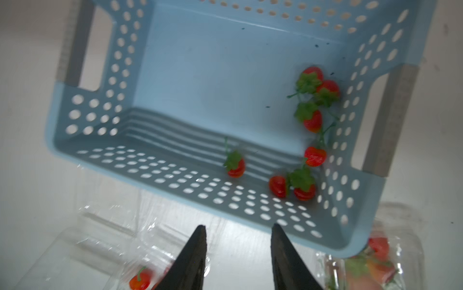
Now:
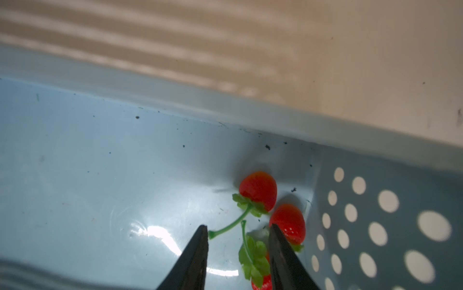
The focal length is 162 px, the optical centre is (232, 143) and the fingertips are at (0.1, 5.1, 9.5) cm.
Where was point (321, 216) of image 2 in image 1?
[351, 74]
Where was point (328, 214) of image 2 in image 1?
[356, 72]
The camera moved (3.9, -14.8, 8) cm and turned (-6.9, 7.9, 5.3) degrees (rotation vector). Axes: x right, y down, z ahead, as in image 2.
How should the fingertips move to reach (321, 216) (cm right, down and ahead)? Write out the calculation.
Same point in image 1: (351, 74)
Lens distortion: small, but non-square pixels can throw off triangulation
Depth by eye: about 11.5 cm
Right of the camera: about 6.3 cm
Down from the camera: about 4.8 cm
From the fingertips = (right, down, depth) - fingertips = (6.3, 4.8, 11.5) - (0.1, 5.1, 9.5) = (6.2, -0.3, 2.0) cm
Between the fingers? no
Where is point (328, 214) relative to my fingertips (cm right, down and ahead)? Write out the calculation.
Same point in image 1: (356, 72)
Lens distortion: small, but non-square pixels can throw off triangulation
Depth by eye: about 11.0 cm
Right of the camera: about 6.5 cm
Down from the camera: about 4.5 cm
From the fingertips = (right, down, depth) - fingertips = (6.5, 4.5, 11.0) - (0.1, 5.1, 9.5) = (6.4, -0.6, 1.5) cm
Between the fingers? no
